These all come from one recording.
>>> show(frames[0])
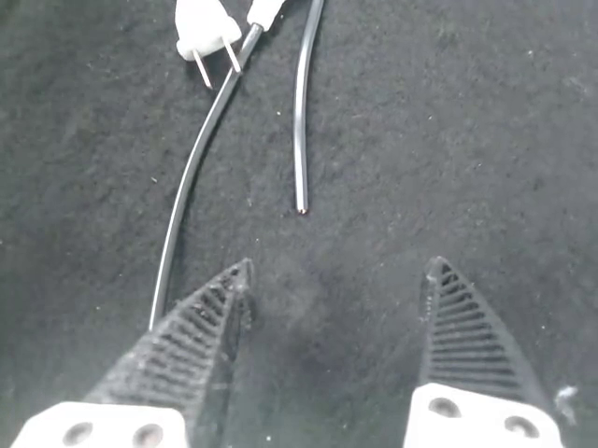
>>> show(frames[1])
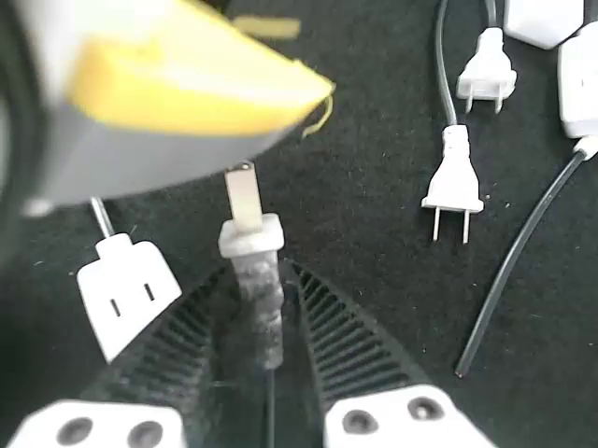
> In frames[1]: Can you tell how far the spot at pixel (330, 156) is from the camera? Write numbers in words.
one hundred ninety millimetres
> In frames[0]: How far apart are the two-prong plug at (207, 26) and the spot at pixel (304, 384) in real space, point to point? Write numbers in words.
one hundred thirty-five millimetres
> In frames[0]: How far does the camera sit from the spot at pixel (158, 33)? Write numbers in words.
one hundred sixty-nine millimetres
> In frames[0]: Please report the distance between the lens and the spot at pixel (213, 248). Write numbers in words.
one hundred fifty-seven millimetres
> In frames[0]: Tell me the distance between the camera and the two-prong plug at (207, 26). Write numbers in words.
one hundred fifty-six millimetres
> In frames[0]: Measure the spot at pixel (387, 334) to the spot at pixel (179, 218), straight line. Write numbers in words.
eighty-eight millimetres
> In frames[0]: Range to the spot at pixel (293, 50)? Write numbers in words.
one hundred seventy-four millimetres
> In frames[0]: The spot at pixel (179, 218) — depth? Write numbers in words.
one hundred fifty-seven millimetres
